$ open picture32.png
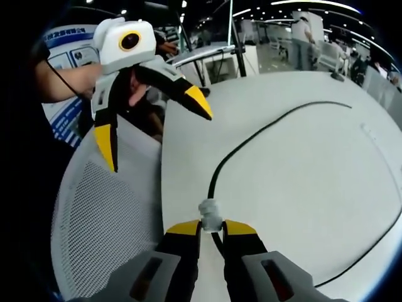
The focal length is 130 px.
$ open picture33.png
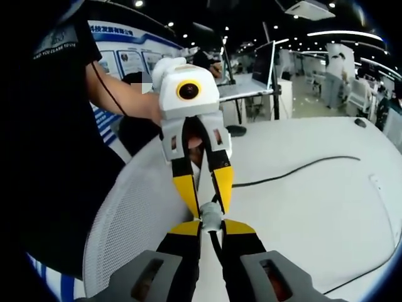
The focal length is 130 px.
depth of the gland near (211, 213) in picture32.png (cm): 11.1
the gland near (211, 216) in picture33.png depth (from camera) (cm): 11.3
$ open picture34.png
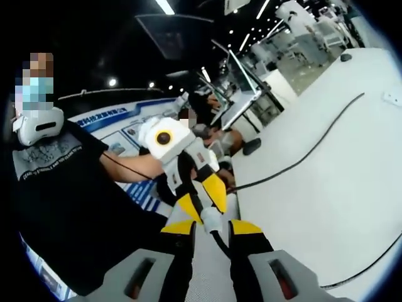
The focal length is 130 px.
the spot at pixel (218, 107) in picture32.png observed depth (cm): 36.7
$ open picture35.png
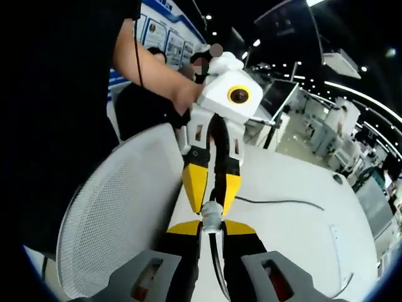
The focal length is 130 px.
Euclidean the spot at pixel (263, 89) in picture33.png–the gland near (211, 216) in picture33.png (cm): 57.7
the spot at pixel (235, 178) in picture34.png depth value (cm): 50.3
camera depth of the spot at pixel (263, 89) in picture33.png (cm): 49.9
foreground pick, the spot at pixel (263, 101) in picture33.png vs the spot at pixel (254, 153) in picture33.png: spot at pixel (254, 153) in picture33.png
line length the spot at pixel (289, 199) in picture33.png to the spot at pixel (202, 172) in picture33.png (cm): 26.0
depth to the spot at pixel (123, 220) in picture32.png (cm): 17.2
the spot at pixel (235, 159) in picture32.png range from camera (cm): 23.9
